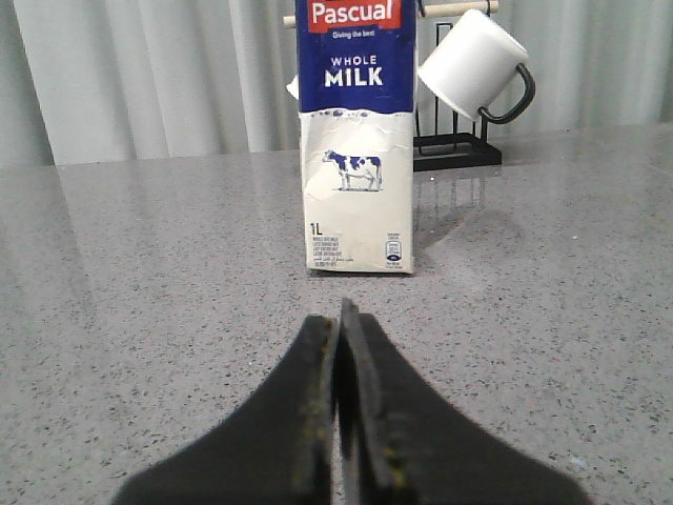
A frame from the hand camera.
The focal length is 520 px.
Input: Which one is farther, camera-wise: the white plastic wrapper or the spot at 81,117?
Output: I can't see the white plastic wrapper here.
